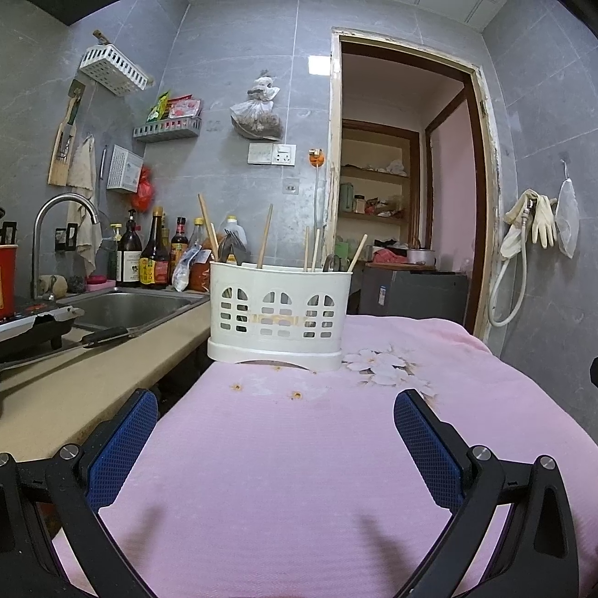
* **the white slotted utensil holder longest dimension:** 171 mm.
* **which nearer the white slotted utensil holder or the beige counter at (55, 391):** The beige counter.
* **the sink depth value:** 767 mm.
* **width across the white slotted utensil holder:** 115 mm.
* **depth to the pink cloth:** 179 mm.
